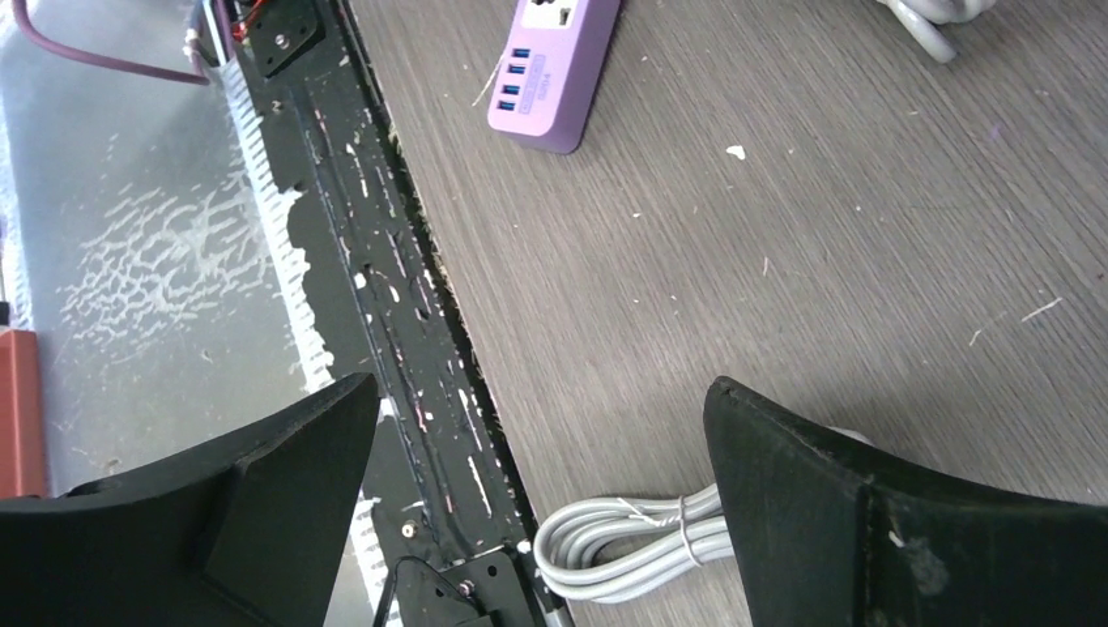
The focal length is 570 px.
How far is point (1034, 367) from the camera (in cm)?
23.9
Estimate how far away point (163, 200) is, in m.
0.511
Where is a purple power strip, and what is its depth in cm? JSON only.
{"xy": [544, 88], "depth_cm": 31.7}
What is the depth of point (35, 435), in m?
0.544
